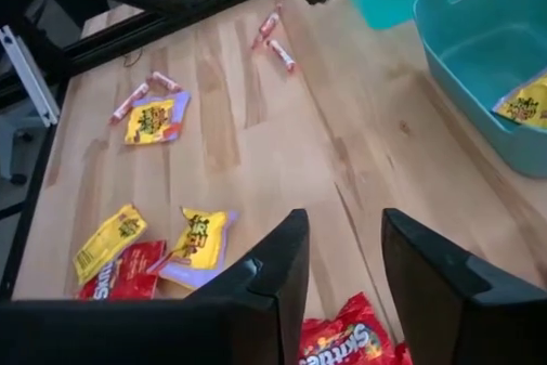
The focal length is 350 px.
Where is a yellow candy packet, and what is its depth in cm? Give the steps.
Pixel: (122, 227)
Edge pixels: (76, 269), (139, 214)
Apparent span = √((139 − 76)² + (269 − 214)²) = 84 px
Physical span ≈ 8.2 cm
Depth = focal length × physical span / apparent span = 350 × 8.2 / 84 = 34.2 cm
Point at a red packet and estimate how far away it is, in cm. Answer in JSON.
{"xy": [122, 282], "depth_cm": 30.9}
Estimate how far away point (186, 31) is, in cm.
57.0
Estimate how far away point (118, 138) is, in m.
0.466
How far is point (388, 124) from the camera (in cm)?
35.7
